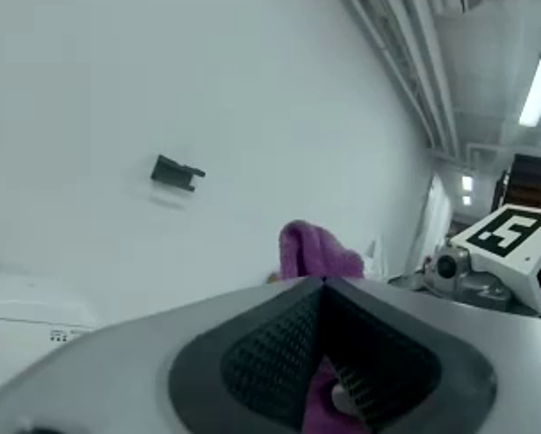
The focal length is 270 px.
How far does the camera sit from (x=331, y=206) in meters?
2.003

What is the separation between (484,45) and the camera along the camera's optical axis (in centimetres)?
152.8

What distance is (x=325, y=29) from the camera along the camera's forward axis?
136.1 centimetres

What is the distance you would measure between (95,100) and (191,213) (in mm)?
593

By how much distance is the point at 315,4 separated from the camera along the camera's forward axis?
4.037 feet

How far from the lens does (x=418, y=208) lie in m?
4.027

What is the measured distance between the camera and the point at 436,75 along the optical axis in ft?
5.831

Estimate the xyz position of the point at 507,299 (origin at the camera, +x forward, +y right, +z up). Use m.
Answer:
(0.134, 0.144, -0.061)

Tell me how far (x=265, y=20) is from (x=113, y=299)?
139.9 centimetres

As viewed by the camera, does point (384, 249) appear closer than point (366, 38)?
No

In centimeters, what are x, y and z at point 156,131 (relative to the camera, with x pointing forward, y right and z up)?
(96.8, -43.9, 30.4)

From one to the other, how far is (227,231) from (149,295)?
1.517 ft

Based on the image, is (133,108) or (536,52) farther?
(536,52)

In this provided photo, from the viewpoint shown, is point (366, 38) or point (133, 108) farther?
point (366, 38)

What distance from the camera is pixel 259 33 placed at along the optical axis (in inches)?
42.80

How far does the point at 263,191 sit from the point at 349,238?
1224 millimetres

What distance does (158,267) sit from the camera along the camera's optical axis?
117.0 cm

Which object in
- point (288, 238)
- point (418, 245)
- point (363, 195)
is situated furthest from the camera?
point (418, 245)

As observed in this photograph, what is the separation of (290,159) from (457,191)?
4900 millimetres

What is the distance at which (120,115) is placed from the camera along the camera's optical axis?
861 millimetres

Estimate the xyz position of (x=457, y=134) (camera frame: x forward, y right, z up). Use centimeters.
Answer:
(313.0, 265.8, 107.1)

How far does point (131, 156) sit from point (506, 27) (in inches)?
102.55

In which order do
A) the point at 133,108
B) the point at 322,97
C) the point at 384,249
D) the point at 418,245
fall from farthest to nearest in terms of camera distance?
the point at 418,245 > the point at 384,249 > the point at 322,97 > the point at 133,108
